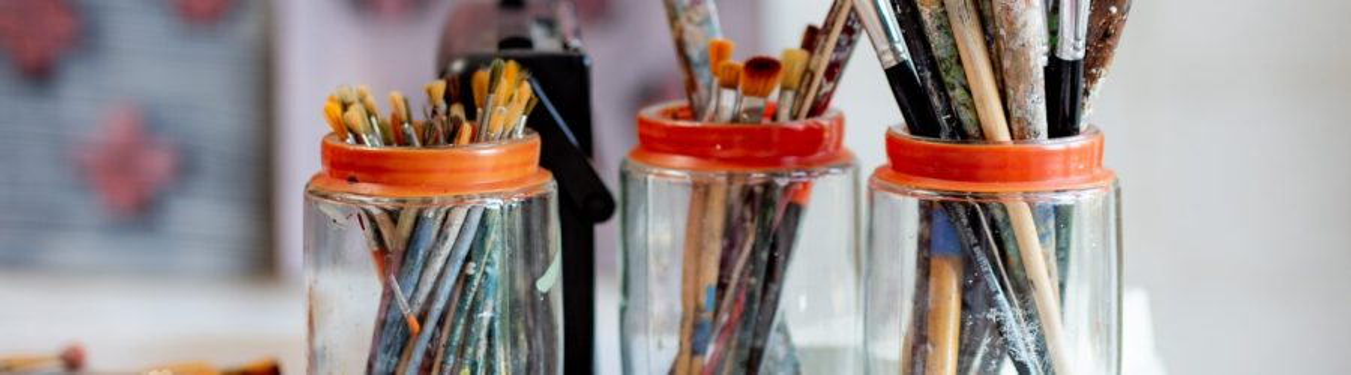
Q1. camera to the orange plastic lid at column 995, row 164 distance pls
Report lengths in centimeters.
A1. approximately 86.6 centimeters

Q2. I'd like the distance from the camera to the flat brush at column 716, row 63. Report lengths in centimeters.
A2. approximately 96.8 centimeters

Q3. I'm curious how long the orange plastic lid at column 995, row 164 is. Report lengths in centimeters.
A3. approximately 8.7 centimeters

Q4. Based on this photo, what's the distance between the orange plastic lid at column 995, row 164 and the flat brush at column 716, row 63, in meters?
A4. approximately 0.151 meters

